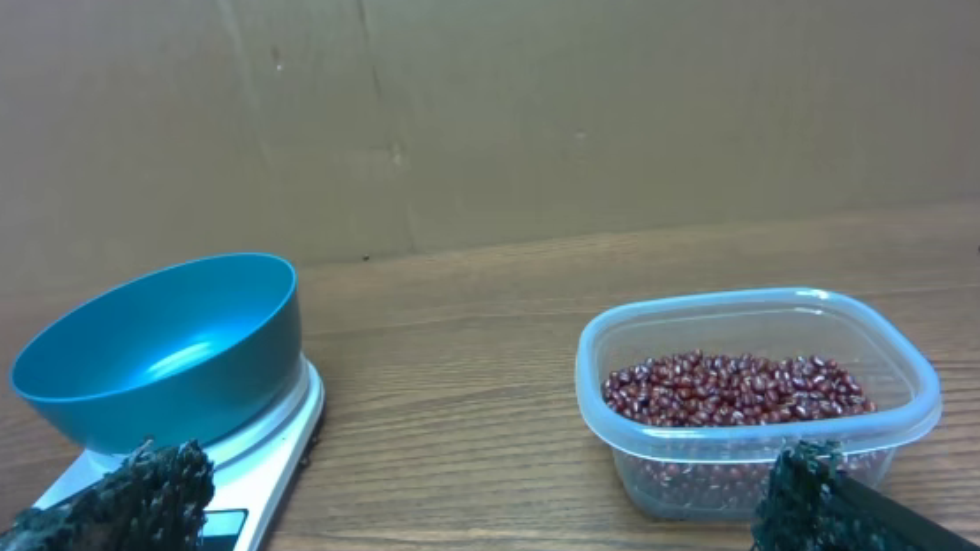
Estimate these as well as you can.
Which is closer to the gripper's jaws: the white scale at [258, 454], or the blue bowl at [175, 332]?
When the white scale and the blue bowl are compared by distance to the fingertips, the closer is the white scale.

